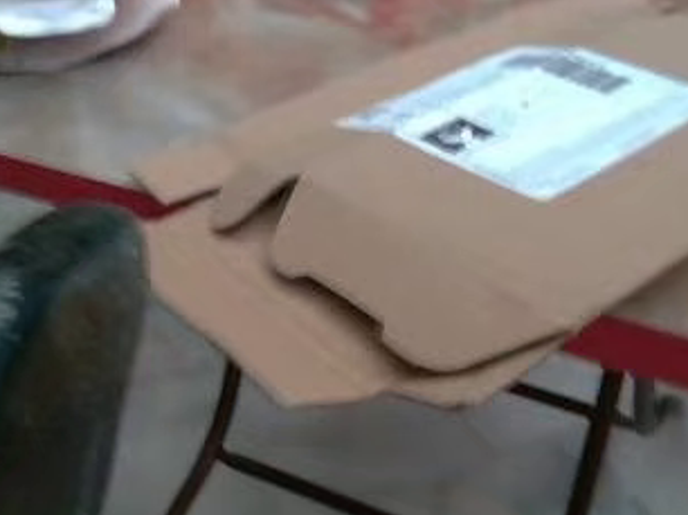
Operator: Between the surface at (250, 48) and the flattened cardboard box located at (560, 178), which is nearer the lens?
1: the surface at (250, 48)
2: the flattened cardboard box located at (560, 178)
Robot: 2
Operator: Between the surface at (106, 385) and the surface at (297, 336), which is nearer the lens?
1: the surface at (106, 385)
2: the surface at (297, 336)
Robot: 1
Operator: Between the surface at (176, 46) and the surface at (572, 270), which is nearer the lens?
1: the surface at (572, 270)
2: the surface at (176, 46)
Robot: 1
Operator: Between the surface at (536, 129) and the surface at (212, 282), which is nearer the lens?
1: the surface at (212, 282)
2: the surface at (536, 129)
Robot: 1
Operator: Estimate, in the real 3D scene, the distance from the flattened cardboard box located at (560, 178) to the surface at (176, 46).
1: 2.6 inches
2: 4.5 inches
3: 7.8 inches
Robot: 3
